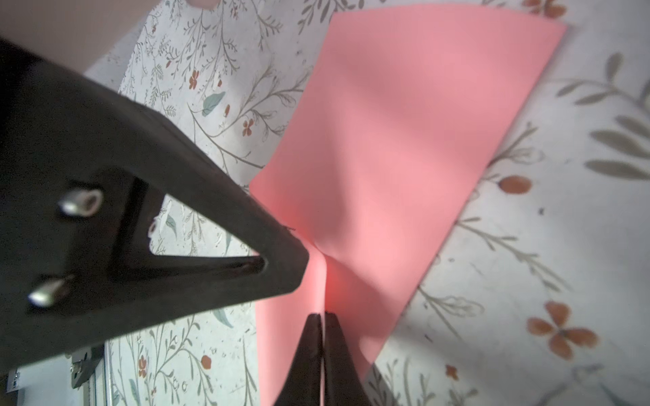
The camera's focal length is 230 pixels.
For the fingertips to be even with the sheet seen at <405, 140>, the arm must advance 2.8 cm.
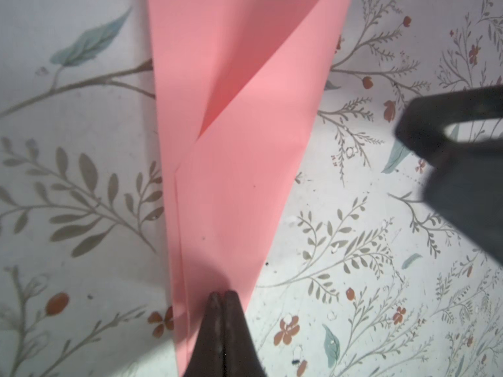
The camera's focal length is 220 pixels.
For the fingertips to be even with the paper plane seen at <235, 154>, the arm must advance 2.5 cm.
